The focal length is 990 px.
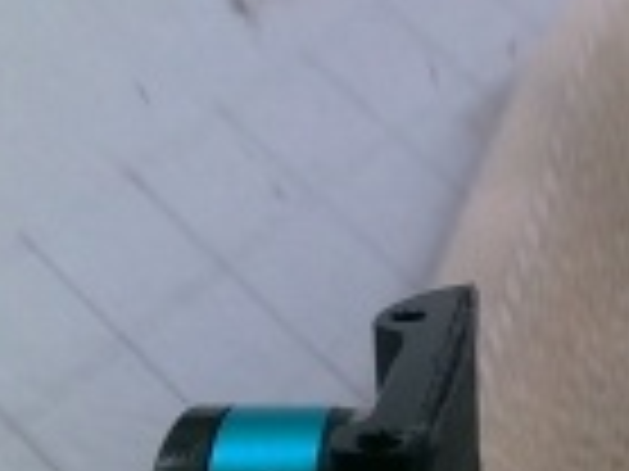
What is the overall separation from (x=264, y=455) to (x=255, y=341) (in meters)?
0.08

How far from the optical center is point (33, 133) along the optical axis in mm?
184

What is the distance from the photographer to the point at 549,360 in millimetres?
145

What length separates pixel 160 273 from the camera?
0.17 meters

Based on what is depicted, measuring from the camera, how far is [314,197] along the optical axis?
0.18m

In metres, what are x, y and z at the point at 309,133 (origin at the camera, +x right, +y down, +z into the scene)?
(0.000, -0.018, 0.183)

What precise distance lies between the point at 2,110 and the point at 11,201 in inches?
0.74

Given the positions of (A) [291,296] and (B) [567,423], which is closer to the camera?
(B) [567,423]

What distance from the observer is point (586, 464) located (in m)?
0.13

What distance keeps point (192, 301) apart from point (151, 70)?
0.157 feet

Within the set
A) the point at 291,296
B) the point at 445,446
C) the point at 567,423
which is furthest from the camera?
the point at 291,296

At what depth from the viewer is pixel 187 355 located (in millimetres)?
161

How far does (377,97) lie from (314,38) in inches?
0.70

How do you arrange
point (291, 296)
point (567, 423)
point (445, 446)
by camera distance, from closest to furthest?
point (445, 446) → point (567, 423) → point (291, 296)

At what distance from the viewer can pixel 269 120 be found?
18.4cm

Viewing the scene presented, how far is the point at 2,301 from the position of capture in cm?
16.7

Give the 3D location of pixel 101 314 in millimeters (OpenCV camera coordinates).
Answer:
(-32, 13, 165)

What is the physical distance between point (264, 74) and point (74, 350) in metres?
0.06

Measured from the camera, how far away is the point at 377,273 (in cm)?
16.7

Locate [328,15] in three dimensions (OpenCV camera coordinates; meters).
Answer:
(0.004, -0.042, 0.197)

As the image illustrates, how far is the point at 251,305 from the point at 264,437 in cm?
8.1

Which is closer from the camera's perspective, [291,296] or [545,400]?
[545,400]
